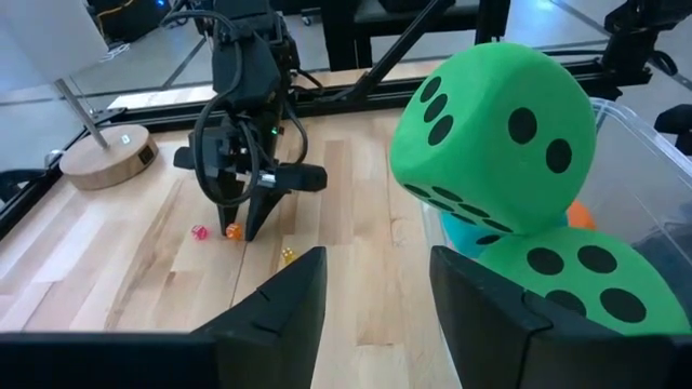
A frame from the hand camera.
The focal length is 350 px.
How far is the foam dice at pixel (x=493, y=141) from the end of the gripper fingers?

3.2 in.

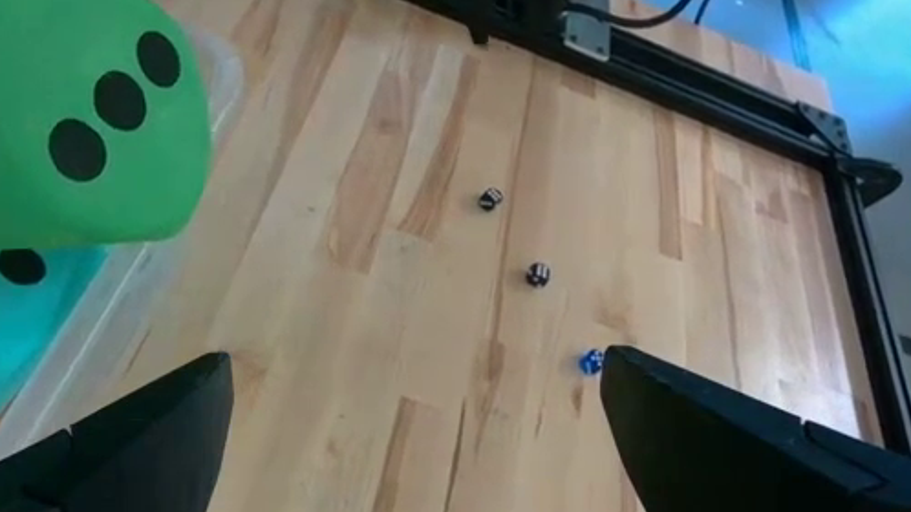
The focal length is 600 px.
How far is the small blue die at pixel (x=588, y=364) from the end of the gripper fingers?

14.4 in.

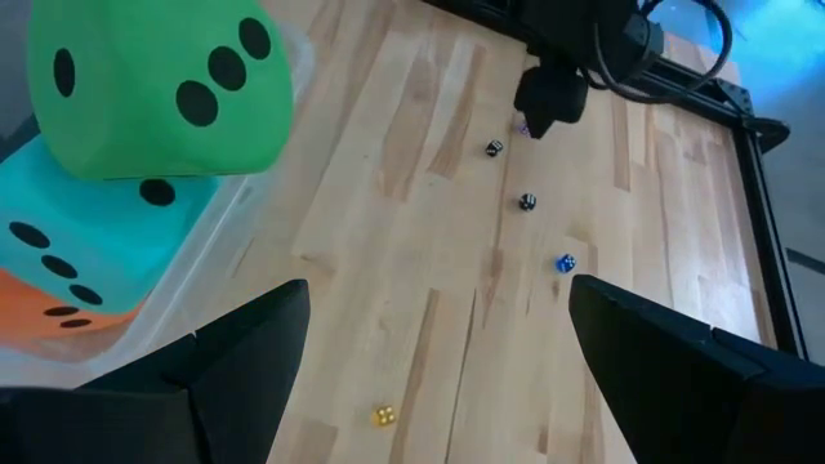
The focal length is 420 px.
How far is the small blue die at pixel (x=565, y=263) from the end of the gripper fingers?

14.3 in.

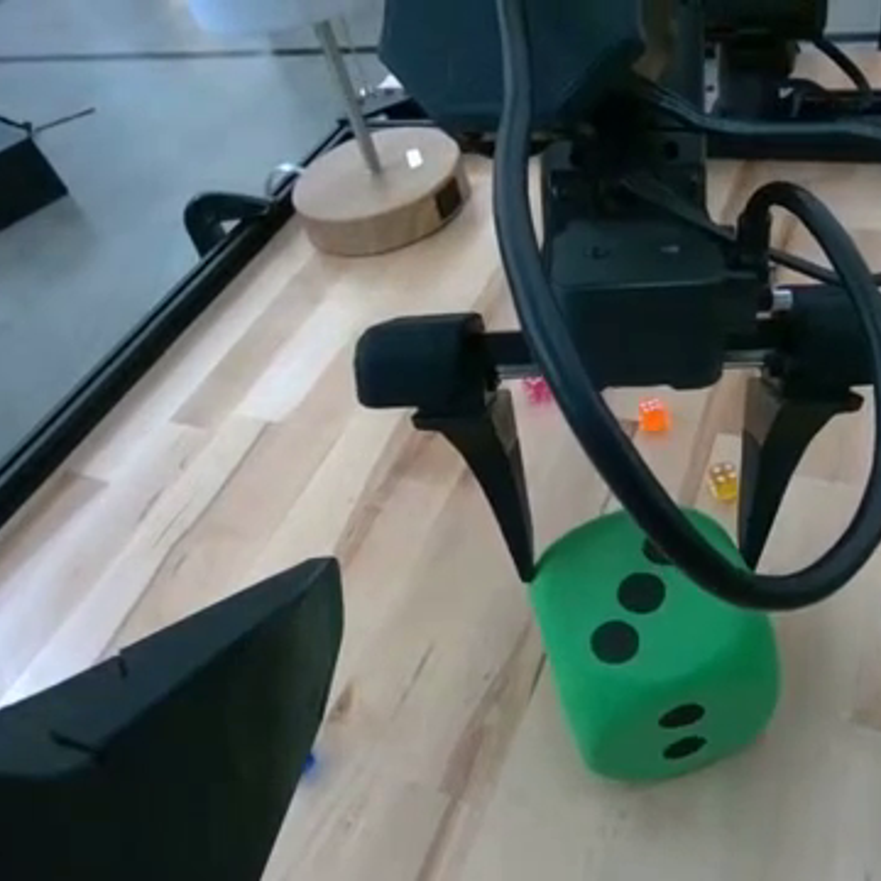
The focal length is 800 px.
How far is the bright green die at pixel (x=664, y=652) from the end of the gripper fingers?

6.7 in.

